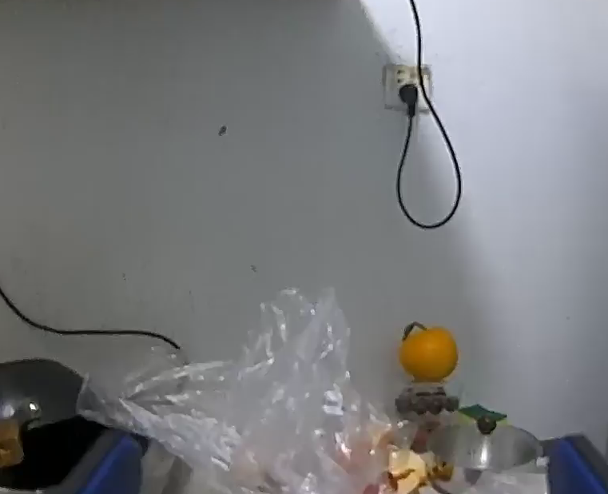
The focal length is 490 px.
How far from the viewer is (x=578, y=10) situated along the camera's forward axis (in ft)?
3.099

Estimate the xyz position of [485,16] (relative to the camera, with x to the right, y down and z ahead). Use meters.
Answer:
(0.371, -0.500, 0.907)

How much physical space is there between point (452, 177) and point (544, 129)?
0.254 m

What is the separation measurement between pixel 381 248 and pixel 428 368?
23.8cm

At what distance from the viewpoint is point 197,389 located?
25.99 inches

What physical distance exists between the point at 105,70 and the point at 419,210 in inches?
24.97

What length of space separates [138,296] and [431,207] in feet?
1.807

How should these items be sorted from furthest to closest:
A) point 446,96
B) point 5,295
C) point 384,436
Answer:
point 446,96, point 5,295, point 384,436

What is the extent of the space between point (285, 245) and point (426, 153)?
31.4 cm

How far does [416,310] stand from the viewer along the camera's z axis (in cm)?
88.4

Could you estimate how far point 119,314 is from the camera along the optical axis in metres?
0.808

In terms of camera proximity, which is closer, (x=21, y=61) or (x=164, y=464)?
(x=164, y=464)

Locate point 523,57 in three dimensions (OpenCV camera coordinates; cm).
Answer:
(45.9, -41.8, 91.9)

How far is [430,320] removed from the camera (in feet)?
2.917

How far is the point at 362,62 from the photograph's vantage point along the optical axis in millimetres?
870

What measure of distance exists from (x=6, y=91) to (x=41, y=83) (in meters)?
0.075

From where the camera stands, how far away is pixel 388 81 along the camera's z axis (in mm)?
873

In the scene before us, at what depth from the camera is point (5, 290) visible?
0.775 metres

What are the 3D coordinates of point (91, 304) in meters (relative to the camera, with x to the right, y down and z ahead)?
(-0.376, 0.092, 0.801)

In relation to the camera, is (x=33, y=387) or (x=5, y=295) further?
(x=5, y=295)

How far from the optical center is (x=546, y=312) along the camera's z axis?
0.925 metres

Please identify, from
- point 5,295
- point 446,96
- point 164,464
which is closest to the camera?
point 164,464

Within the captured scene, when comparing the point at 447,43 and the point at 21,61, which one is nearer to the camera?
the point at 21,61
